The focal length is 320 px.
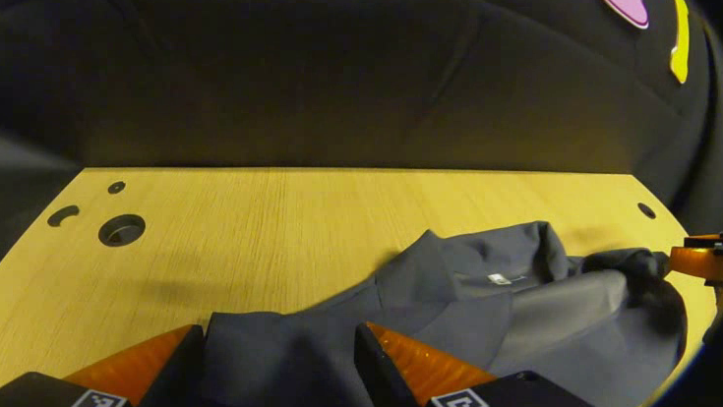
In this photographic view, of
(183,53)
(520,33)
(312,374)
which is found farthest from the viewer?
(520,33)

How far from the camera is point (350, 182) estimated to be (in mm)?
371

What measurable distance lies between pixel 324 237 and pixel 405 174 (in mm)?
161

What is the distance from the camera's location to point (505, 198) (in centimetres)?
39.6

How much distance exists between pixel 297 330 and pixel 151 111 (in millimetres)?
267

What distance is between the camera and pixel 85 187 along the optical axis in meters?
0.286

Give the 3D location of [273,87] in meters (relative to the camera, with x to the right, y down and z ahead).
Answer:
(-0.075, -0.120, 0.260)

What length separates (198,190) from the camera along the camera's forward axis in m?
0.318

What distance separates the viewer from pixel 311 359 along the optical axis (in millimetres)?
175

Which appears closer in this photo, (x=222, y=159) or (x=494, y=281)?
(x=494, y=281)

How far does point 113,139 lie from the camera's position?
0.874 feet

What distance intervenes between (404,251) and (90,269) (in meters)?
0.290

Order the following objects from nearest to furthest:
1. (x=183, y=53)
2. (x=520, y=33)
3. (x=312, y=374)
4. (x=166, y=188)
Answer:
(x=312, y=374), (x=183, y=53), (x=520, y=33), (x=166, y=188)

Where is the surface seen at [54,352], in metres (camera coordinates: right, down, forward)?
(-0.221, 0.141, 0.127)

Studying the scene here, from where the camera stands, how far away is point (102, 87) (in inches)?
8.03

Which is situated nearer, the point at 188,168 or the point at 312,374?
the point at 312,374

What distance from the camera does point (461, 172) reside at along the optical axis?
428 millimetres

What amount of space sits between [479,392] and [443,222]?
10.65 inches

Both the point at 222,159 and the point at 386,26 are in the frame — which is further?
the point at 222,159

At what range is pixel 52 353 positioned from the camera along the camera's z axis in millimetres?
125

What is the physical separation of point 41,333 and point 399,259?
323mm

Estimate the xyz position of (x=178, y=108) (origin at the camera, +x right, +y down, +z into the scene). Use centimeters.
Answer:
(-17.3, -10.7, 25.5)

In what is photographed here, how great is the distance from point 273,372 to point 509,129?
0.378 meters
